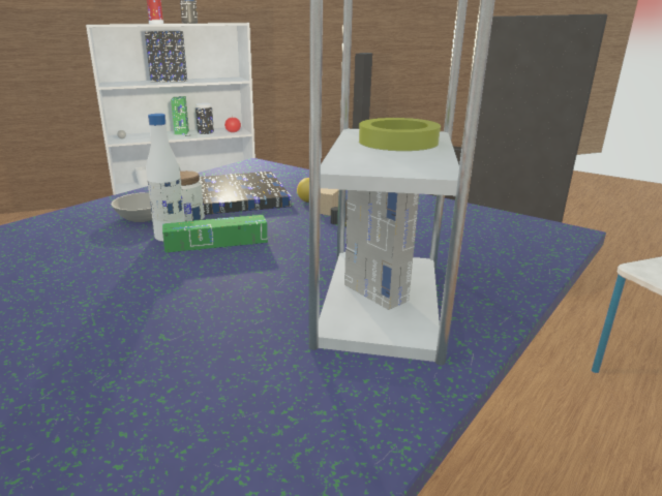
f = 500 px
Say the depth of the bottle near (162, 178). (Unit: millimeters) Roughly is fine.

888 mm

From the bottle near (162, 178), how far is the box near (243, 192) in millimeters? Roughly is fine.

268 mm

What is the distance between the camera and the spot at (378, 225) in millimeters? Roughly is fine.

669 mm

